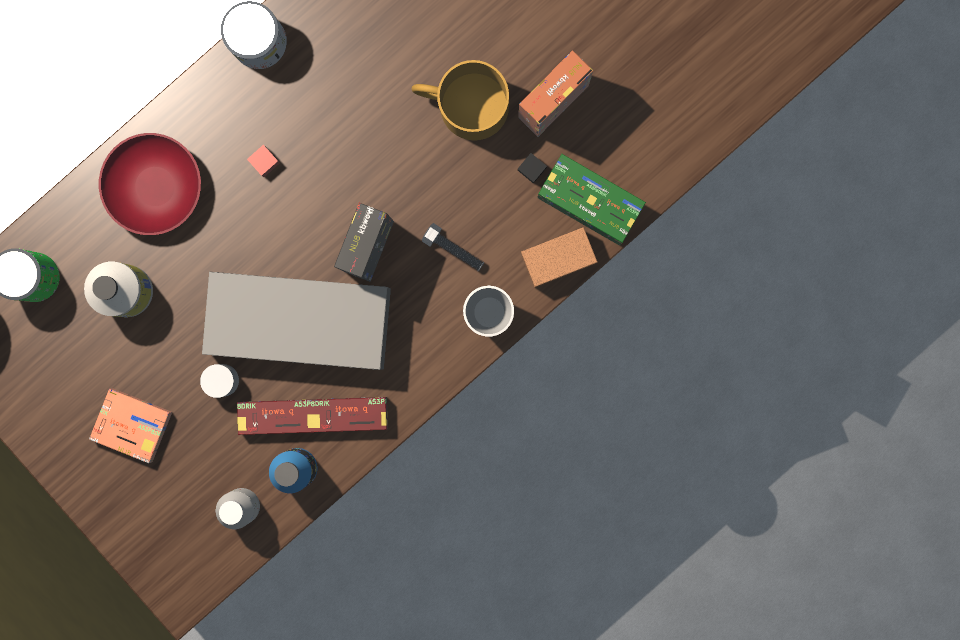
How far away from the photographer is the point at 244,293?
274.1cm

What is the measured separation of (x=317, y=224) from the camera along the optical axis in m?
2.82

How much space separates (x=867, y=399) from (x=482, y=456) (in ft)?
2.19

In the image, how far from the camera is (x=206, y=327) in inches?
107.93

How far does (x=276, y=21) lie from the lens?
2720mm

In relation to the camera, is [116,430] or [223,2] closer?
[116,430]

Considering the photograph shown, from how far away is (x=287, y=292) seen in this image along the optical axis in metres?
2.74

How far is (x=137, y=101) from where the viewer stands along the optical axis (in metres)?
3.67

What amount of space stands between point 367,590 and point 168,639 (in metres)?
0.35

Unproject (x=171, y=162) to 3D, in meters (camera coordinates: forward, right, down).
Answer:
(2.820, -0.409, -0.209)

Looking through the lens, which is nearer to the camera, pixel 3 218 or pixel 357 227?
pixel 357 227

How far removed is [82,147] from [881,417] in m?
1.45

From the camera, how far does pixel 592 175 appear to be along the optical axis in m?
2.74

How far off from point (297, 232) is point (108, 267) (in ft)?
0.87

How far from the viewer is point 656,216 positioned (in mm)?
2817

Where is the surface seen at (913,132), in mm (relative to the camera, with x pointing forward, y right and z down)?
(3647, 744, -322)

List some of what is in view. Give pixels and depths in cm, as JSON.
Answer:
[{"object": "cube", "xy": [263, 161], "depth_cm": 279.6}]
